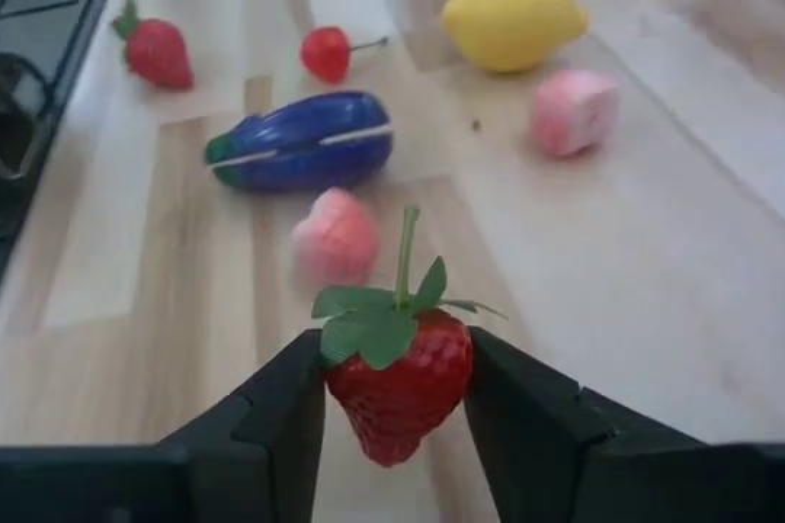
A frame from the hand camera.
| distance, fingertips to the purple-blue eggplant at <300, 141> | 9.2 centimeters |
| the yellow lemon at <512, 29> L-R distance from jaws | right by 5.9 centimeters |
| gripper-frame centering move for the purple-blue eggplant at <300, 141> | left by 2.8 centimeters; up by 3.7 centimeters |
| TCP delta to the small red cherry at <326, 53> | left by 2.1 centimeters; up by 7.1 centimeters; forward by 14.8 centimeters |
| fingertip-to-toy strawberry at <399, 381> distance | 1.9 centimeters |
